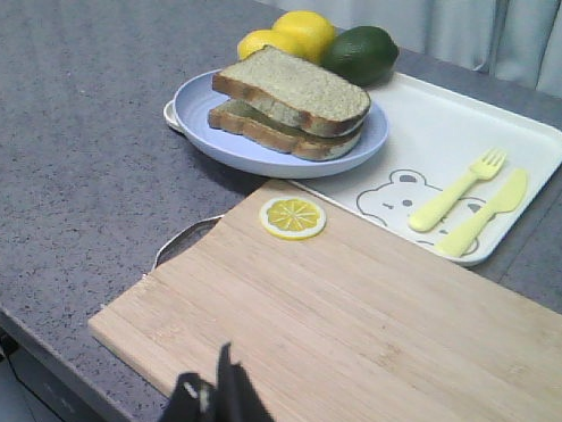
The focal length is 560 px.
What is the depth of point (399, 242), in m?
0.475
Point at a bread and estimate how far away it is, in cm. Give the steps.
Pixel: (301, 96)
Opposite edges: (236, 63), (359, 124)
Span in pixels = √((359 - 236)² + (124 - 63)²) = 137 px
Actual span ≈ 14.1 cm
Distance = focal length · actual span / span in pixels = 560 · 14.1 / 137 = 57.6 cm
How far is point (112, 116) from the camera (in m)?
0.653
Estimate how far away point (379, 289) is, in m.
0.438
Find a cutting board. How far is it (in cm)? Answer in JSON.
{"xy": [414, 378], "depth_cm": 38.1}
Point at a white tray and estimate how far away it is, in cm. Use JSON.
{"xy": [442, 130], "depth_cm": 62.1}
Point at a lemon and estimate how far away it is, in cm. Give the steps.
Pixel: (291, 216)
Opposite edges: (259, 217), (326, 217)
Span in pixels = 326 - 259 = 67 px
Actual span ≈ 5.9 cm
Distance = focal length · actual span / span in pixels = 560 · 5.9 / 67 = 49.3 cm
